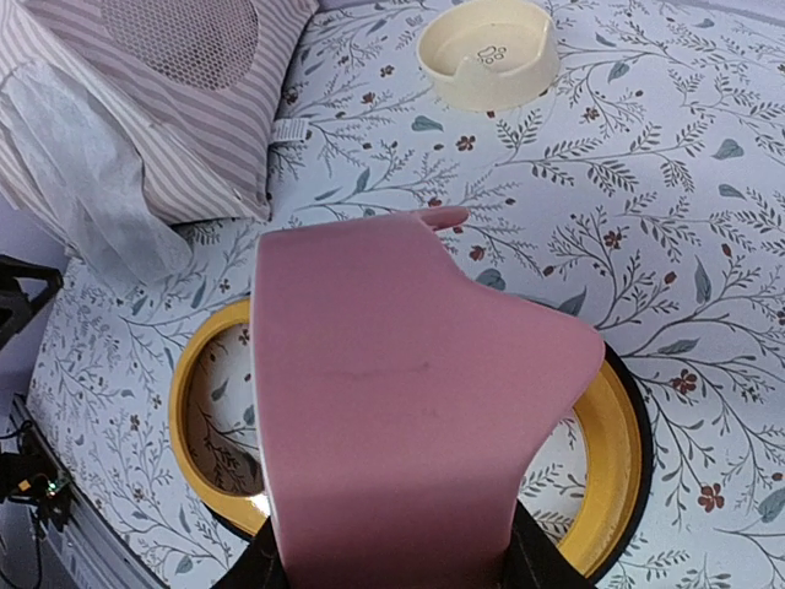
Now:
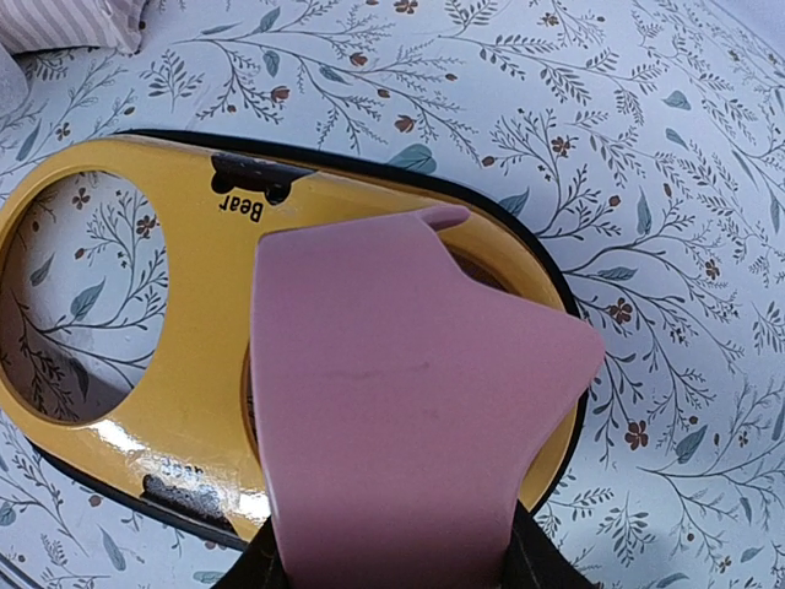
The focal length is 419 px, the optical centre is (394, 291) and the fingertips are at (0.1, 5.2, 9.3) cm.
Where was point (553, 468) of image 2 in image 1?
[616, 531]
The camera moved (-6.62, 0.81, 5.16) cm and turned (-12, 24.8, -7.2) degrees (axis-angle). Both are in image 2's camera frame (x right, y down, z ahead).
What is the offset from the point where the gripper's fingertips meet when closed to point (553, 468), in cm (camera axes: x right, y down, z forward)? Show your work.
Match in image 1: (616, 531)
Lens distortion: too large to triangulate
Depth ≈ 19.2 cm
Right of the camera ≈ 8.2 cm
Down from the camera ≈ 9.1 cm
Offset = (right, down, depth) - fingertips = (8.2, 9.1, 19.2) - (0.1, 5.2, 9.3) = (8.1, 3.9, 9.9) cm
Would the fingertips close on that exact spot? no
